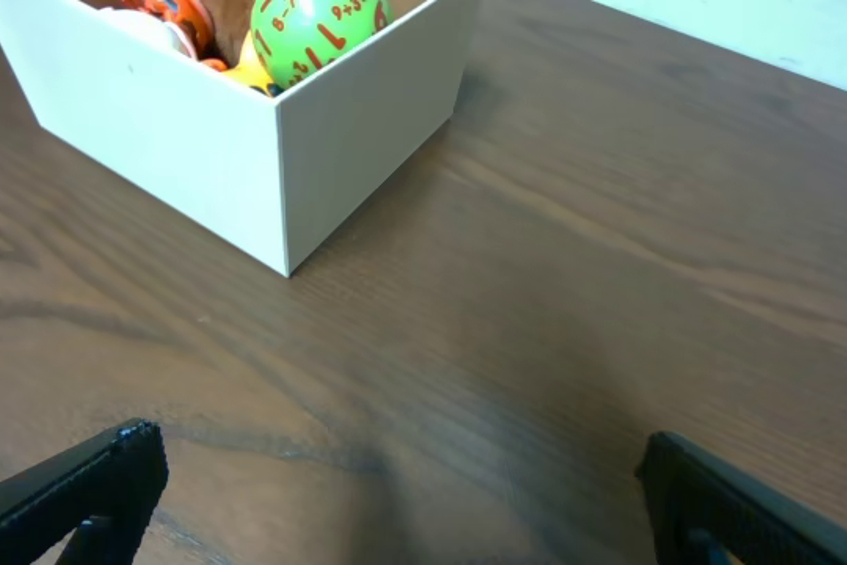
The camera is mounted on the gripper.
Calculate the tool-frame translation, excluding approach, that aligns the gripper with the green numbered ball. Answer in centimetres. 4 cm left, then 8 cm up
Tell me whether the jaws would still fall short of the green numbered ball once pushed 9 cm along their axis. yes
